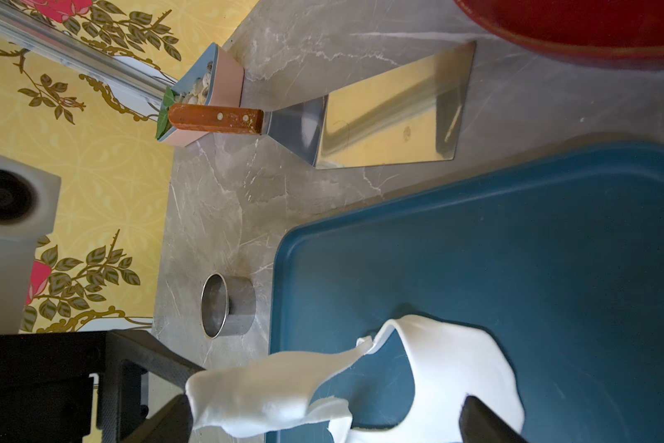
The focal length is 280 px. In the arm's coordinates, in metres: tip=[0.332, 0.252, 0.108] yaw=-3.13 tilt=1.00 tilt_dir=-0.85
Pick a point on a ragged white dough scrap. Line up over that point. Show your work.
Ragged white dough scrap: pixel (460, 365)
Where the gripper would land: (435, 377)
Gap right in the picture ≈ 0.013 m
Gap up in the picture ≈ 0.006 m
Picture right, in the arm's axes = (cos(yaw), sin(yaw)) = (cos(-3.13), sin(-3.13)) = (-1.000, -0.012)
Picture up, in the arm's axes = (-sin(yaw), cos(yaw)) = (0.012, -1.000)
Move = gap right × picture right + gap up × picture up = 0.013 × (-1.000, -0.012) + 0.006 × (0.012, -1.000) = (-0.013, -0.006) m
Target = tip + move = (0.332, 0.252) + (-0.013, -0.006) = (0.319, 0.246) m
Length of the move = √((-0.013)² + (-0.006)²) = 0.014 m
Lined up to begin with (within 0.02 m)? 0.014 < 0.02, so yes
